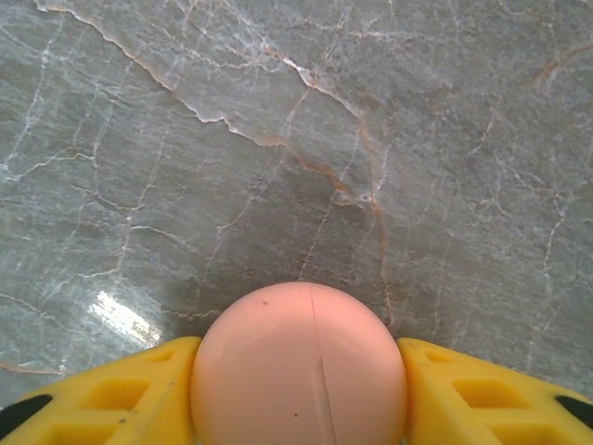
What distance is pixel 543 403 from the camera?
0.061 m

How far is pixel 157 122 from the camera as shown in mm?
92

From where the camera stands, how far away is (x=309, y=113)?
91 millimetres

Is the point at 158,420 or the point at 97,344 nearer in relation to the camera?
the point at 158,420

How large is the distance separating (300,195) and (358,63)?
0.036 meters

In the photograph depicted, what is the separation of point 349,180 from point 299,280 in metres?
0.029

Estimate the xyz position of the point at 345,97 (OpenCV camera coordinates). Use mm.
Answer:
(11, -31, 91)

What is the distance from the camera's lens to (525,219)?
0.092m

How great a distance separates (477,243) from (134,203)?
89 millimetres

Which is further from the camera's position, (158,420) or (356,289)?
(356,289)

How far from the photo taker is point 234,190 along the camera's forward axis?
93 millimetres

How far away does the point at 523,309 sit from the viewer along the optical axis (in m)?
0.093

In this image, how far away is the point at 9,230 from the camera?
3.72 inches

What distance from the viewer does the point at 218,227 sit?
0.093 meters

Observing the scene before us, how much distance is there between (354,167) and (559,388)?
0.201ft

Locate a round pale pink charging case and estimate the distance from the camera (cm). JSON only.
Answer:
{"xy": [298, 370], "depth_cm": 7.4}

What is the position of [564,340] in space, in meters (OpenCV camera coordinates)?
(0.069, 0.032, 0.093)

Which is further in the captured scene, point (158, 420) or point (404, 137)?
point (404, 137)
